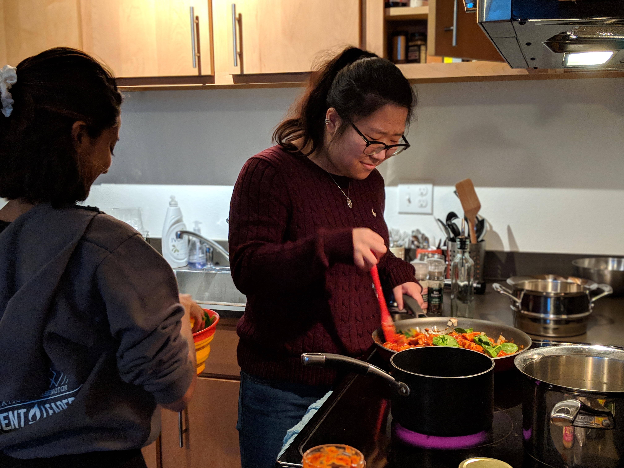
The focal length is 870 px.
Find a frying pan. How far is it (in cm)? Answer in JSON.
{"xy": [461, 323], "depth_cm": 181.1}
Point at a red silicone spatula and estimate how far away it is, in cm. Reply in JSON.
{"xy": [383, 308], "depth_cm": 176.6}
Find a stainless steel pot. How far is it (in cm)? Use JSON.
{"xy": [553, 303], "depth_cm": 197.8}
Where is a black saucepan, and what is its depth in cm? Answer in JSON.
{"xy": [430, 387], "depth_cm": 135.4}
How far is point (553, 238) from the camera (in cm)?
249.0
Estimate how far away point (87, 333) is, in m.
1.373
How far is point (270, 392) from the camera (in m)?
1.780
